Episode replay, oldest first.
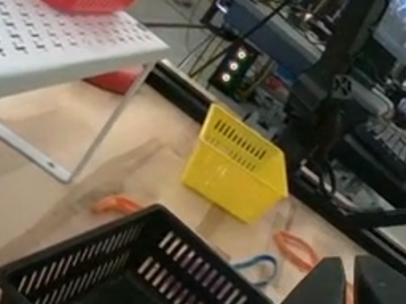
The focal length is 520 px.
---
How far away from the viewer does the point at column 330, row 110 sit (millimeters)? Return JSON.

{"result_mm": 725}

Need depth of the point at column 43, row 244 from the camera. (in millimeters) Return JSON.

{"result_mm": 363}

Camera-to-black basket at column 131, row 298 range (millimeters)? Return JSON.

{"result_mm": 362}

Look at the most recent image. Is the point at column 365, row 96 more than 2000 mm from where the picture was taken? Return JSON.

{"result": false}

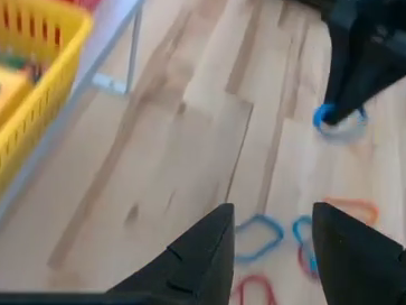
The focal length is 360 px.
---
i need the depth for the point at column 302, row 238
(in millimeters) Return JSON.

{"result_mm": 381}

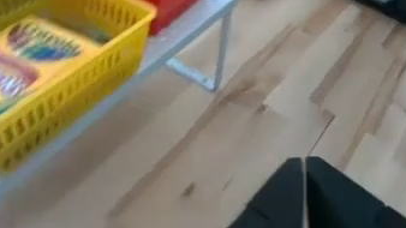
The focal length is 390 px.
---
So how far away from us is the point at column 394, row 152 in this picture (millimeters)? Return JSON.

{"result_mm": 456}

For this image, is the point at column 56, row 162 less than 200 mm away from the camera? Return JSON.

{"result": false}

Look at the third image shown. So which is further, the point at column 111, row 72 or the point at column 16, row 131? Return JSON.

{"result": "point at column 111, row 72"}

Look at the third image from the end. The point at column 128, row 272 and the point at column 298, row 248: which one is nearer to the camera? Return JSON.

{"result": "point at column 128, row 272"}

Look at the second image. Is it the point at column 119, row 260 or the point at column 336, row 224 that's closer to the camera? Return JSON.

{"result": "point at column 336, row 224"}

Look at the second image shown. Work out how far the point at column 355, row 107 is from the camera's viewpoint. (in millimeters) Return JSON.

{"result_mm": 258}

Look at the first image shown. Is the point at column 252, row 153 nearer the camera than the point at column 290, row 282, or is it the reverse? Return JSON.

{"result": "point at column 290, row 282"}

